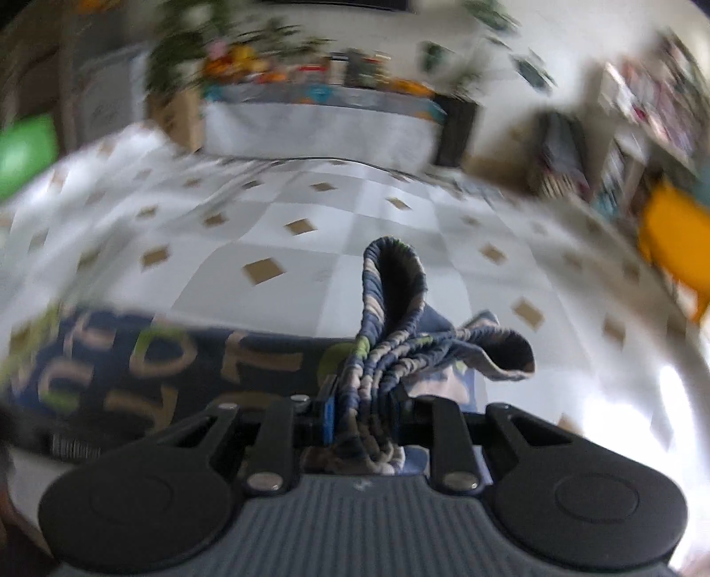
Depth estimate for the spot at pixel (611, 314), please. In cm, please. 43.3 cm
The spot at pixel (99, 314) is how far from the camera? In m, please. 0.292 m
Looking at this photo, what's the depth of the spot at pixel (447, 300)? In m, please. 0.394 m
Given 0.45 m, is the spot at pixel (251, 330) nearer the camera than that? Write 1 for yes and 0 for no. 1
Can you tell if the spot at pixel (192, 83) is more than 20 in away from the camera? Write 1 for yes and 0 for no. 1
